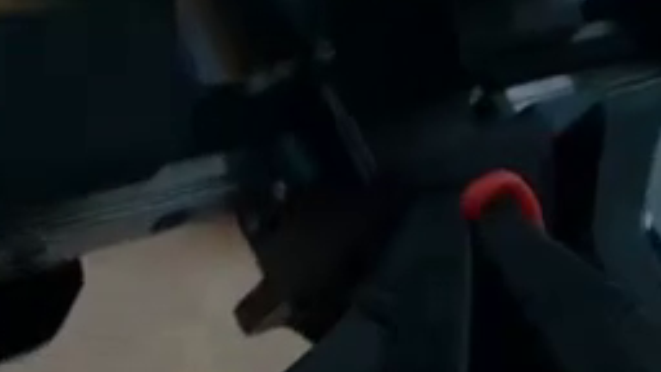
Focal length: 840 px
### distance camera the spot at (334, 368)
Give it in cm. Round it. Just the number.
6

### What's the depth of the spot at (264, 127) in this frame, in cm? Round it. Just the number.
12

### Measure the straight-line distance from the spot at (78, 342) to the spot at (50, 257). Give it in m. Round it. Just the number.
0.23

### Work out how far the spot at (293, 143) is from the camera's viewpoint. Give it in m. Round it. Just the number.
0.12

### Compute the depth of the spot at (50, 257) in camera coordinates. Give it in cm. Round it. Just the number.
11

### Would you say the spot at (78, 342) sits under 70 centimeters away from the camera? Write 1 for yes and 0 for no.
1

